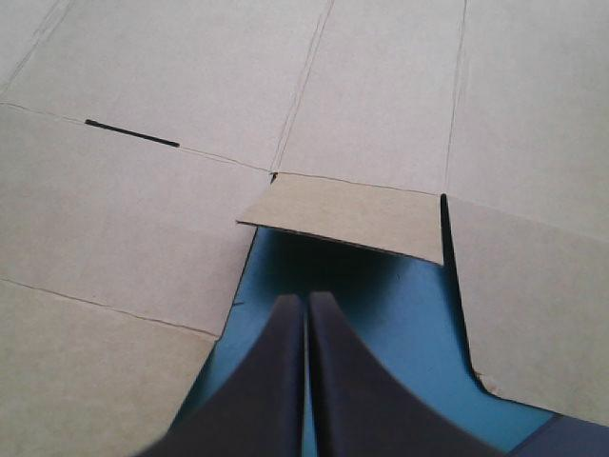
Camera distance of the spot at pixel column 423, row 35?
~34.8 cm
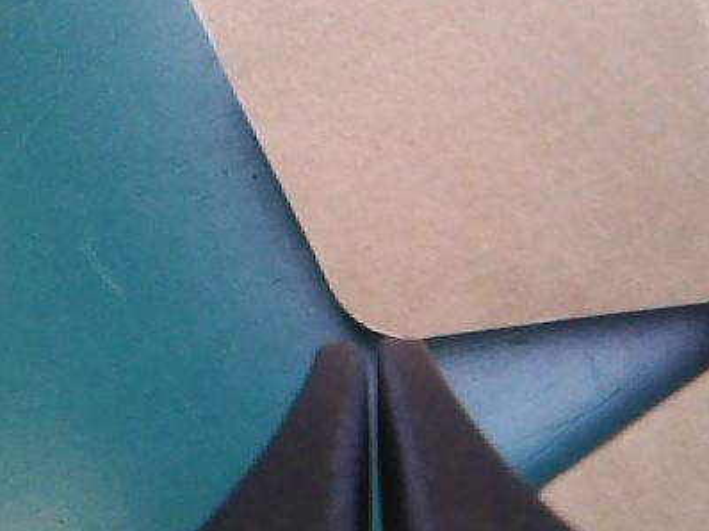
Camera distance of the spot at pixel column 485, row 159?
~19.9 cm
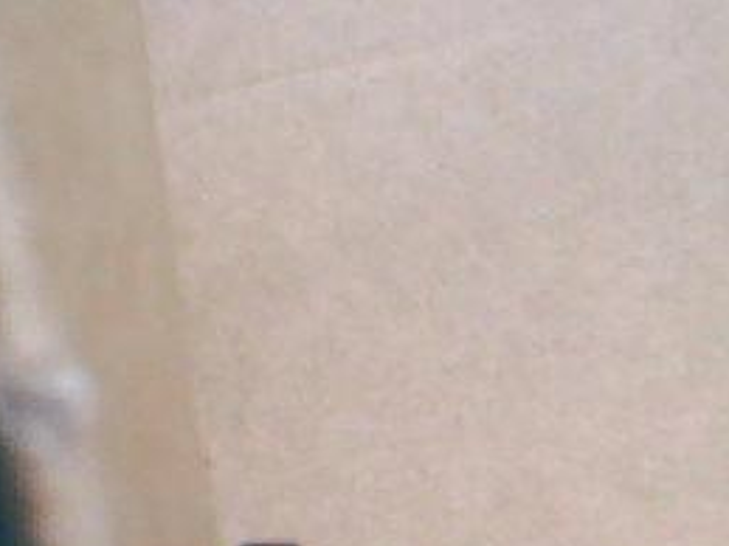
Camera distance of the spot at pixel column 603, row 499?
~19.9 cm
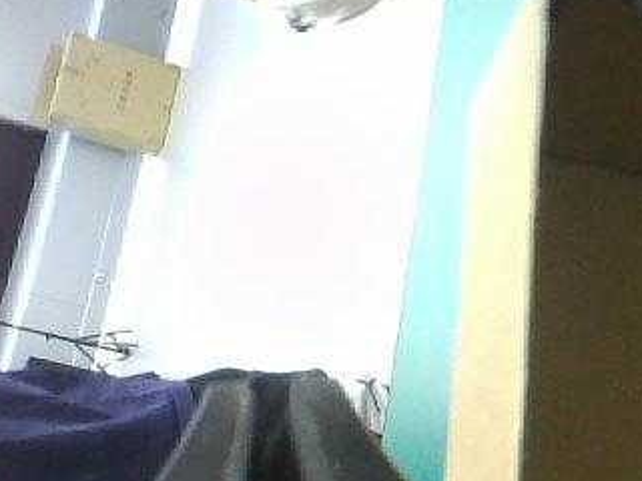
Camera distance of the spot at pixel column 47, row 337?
~508.3 cm
